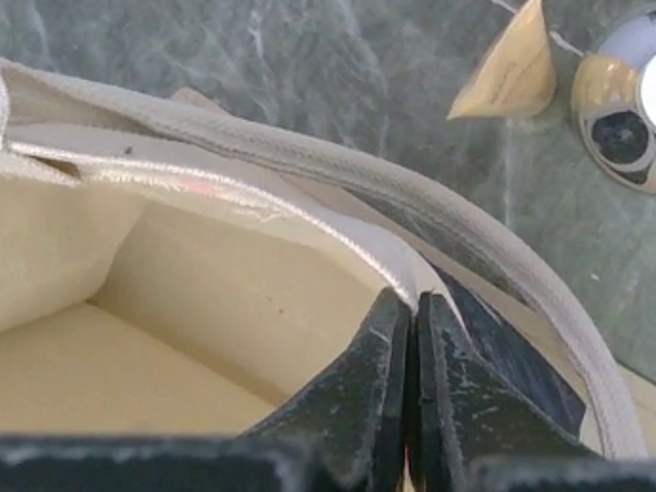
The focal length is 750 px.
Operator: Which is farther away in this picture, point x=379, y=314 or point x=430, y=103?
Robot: point x=430, y=103
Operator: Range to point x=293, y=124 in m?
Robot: about 0.429m
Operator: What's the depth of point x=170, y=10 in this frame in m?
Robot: about 0.445m
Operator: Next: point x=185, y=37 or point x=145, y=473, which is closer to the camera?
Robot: point x=145, y=473
